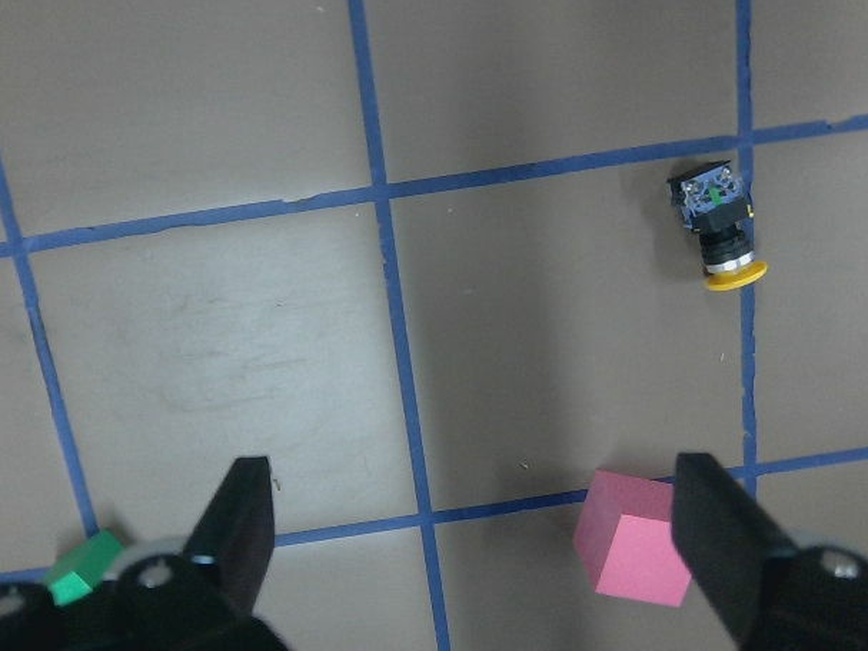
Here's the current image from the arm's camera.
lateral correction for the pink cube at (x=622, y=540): right
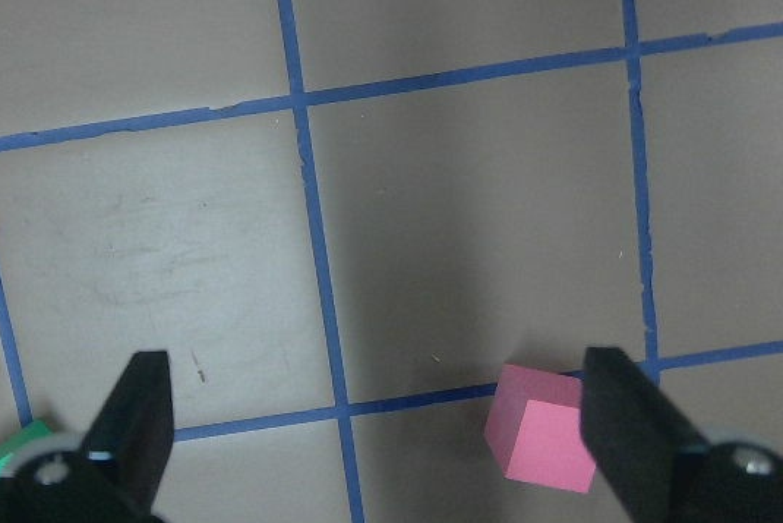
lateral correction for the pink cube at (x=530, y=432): right
